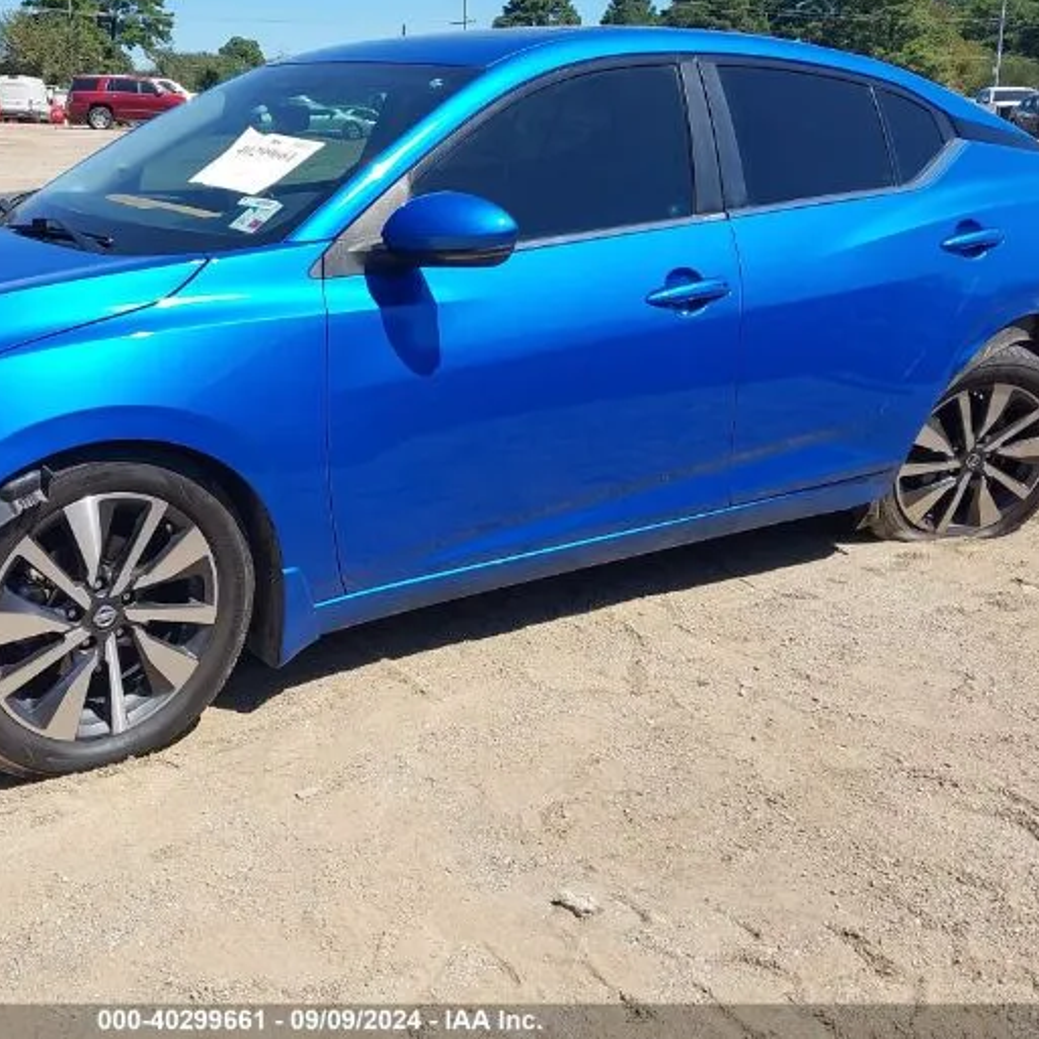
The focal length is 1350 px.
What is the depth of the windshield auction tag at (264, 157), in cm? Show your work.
Opposite edges: (189, 181), (324, 144)
Physical size ≈ 37.9 cm
Apparent size = √((324 − 189)² + (181 − 144)²) = 140 px
Depth = focal length × physical size / apparent size = 1350 × 37.9 / 140 = 365.5 cm
